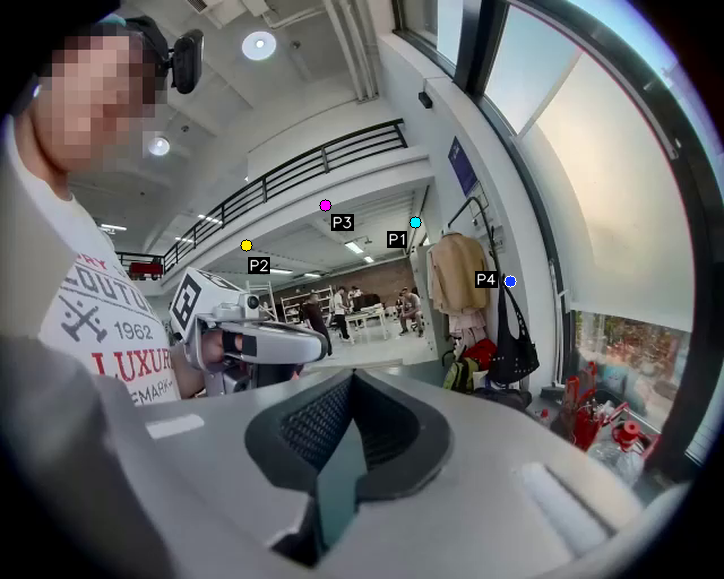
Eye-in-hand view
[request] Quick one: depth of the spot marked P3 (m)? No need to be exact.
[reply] 2.4 m
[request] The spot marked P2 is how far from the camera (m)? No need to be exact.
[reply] 2.8 m
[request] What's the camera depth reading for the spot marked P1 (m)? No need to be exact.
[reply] 3.9 m
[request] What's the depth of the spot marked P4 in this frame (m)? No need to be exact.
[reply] 1.1 m
